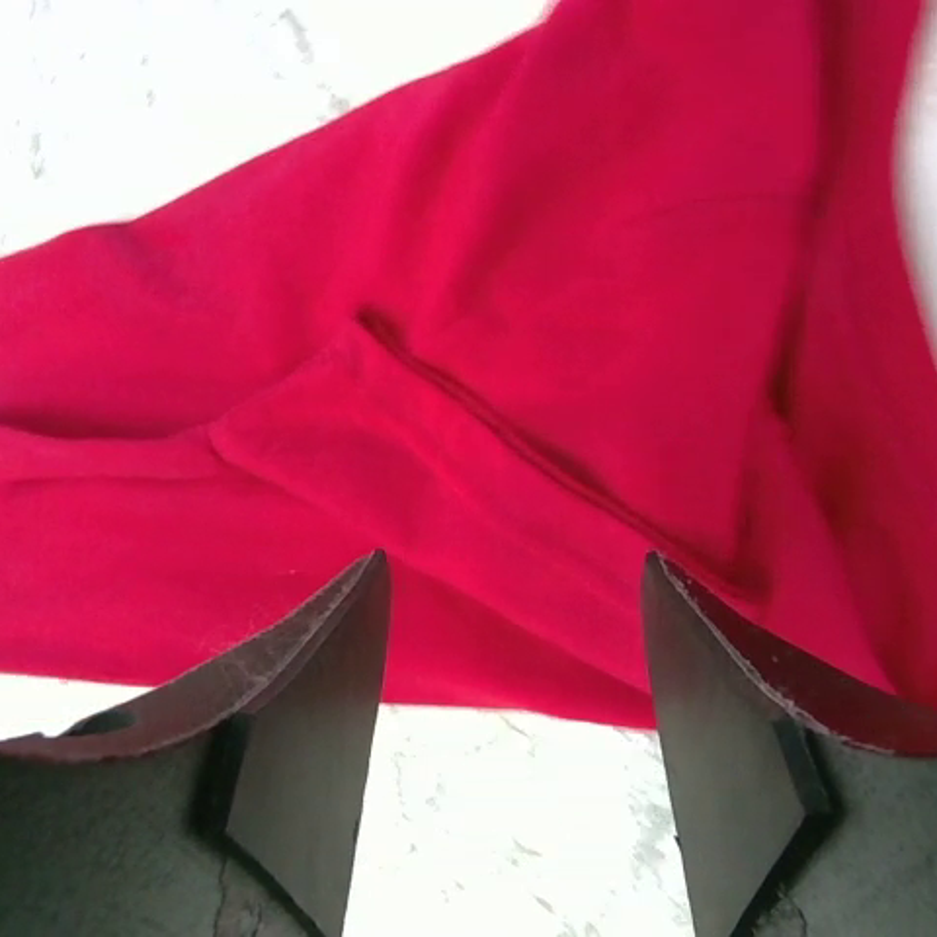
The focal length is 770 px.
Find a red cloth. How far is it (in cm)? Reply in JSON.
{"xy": [563, 313], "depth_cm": 22.3}
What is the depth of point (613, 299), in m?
0.22
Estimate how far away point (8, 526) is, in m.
0.34
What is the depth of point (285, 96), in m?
0.28
